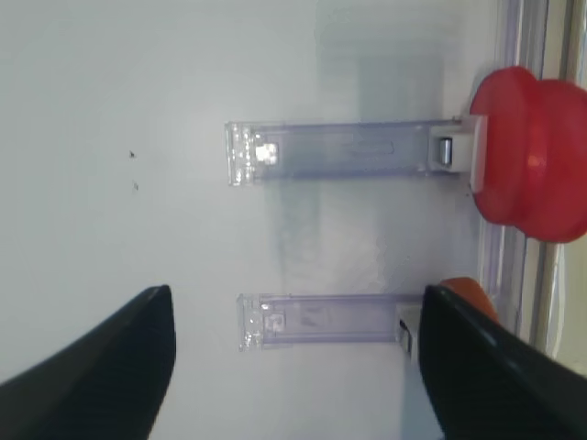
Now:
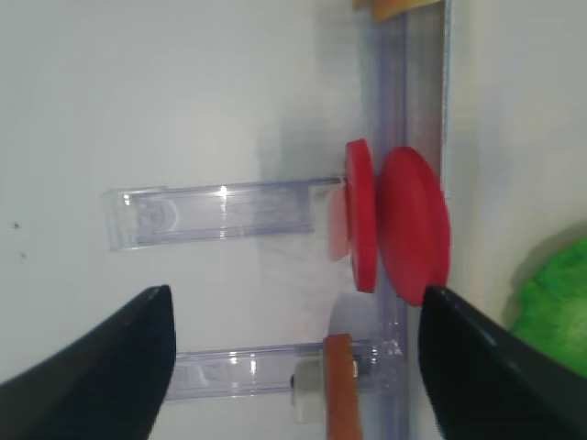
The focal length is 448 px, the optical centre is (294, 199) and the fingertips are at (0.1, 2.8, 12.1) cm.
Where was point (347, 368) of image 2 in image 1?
[486, 303]
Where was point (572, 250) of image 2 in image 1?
out of view
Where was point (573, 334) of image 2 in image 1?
out of view
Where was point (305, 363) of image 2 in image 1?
[408, 311]
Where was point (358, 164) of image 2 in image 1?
[524, 90]
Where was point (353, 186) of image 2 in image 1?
[514, 114]
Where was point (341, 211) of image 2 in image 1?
[484, 144]
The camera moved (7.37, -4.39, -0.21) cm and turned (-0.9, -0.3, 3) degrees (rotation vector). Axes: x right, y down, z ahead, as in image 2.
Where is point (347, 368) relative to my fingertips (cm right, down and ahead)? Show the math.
In image 1: (486, 303)
Lens distortion: small
Corrected for the turn = (486, 303) rotated by (0.9, 0.3, -3) degrees = (493, 286)
Disparity in x = 493 - 347 = 146 px
Pixels from centre = 493 - 294 = 199 px
Depth = (focal length · move right - pixels from centre · move ahead) / disparity = (448 · 7.37 - 199 · (-0.21)) / 146 = (3301.76 - (-41.79)) / 146 = 3343.55 / 146 = 22.9 cm
Right of the camera = (x - centre x) · depth / focal length = (347 - 294) · 22.9 / 448 = 2.7 cm
Down from the camera = (y - centre y) · depth / focal length = (368 - 199) · 22.9 / 448 = 8.6 cm
From the fingertips = (right, down, depth) - fingertips = (2.7, 8.6, 22.9) - (0.1, 2.8, 12.1) = (2.6, 5.8, 10.8) cm
Between the fingers? no
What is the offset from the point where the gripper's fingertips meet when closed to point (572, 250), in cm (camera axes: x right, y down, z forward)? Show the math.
In image 1: out of view, so can't triangulate
Estimated depth ≈ 26.0 cm
Right of the camera ≈ 15.9 cm
Down from the camera ≈ 2.9 cm
From the fingertips = (right, down, depth) - fingertips = (15.9, 2.9, 26.0) - (0.1, 2.8, 12.1) = (15.8, 0.1, 13.9) cm
Between the fingers? no
